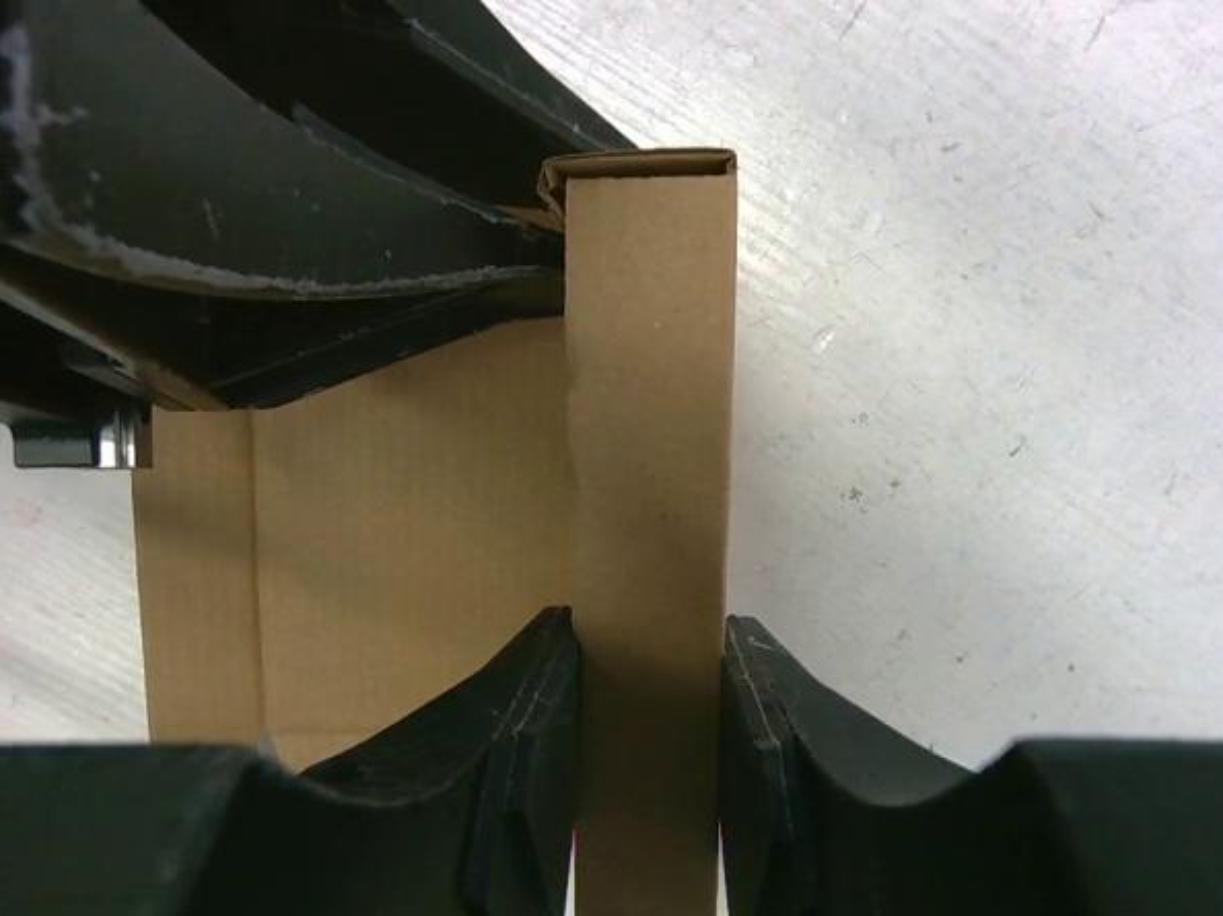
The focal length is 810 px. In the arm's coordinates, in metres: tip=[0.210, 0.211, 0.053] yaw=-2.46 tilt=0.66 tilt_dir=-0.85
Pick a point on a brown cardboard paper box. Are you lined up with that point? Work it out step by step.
Brown cardboard paper box: pixel (346, 546)
Where the gripper would land, going straight down: (634, 593)
Offset right in the picture: about -0.073 m
Offset up in the picture: about -0.005 m (as if seen from straight overhead; perspective puts the point's pixel above the landing spot)
Picture right, in the arm's axes = (cos(yaw), sin(yaw)) = (cos(-2.46), sin(-2.46)) = (-0.777, -0.630)
Picture up, in the arm's axes = (-sin(yaw), cos(yaw)) = (0.630, -0.777)
Move = offset right * picture right + offset up * picture up = -0.073 * (-0.777, -0.630) + (-0.005) * (0.630, -0.777) = (0.054, 0.050) m
Goal = tip + move = (0.210, 0.211) + (0.054, 0.050) = (0.264, 0.261) m
Distance to move = sqrt(0.054^2 + 0.050^2) = 0.074 m
Lined up (within 0.02 m)? 0.074 >= 0.02, so no
